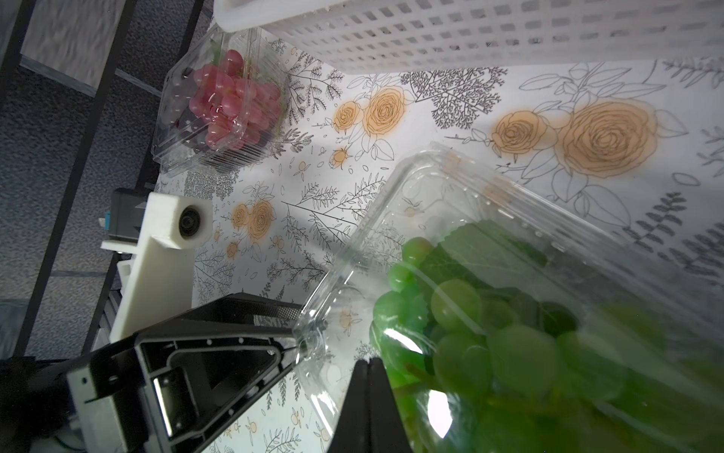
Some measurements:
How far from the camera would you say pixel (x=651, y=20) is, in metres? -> Roughly 0.101 m from the viewpoint.
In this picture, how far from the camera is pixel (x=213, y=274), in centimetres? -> That's 31.9 cm.
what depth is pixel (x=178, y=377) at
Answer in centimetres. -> The camera is 12.7 cm from pixel (x=178, y=377).
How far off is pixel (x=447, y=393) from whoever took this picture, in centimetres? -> 9.6 cm from the camera.
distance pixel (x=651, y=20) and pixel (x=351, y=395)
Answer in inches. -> About 6.8 in apart.
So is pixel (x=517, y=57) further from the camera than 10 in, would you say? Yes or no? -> No
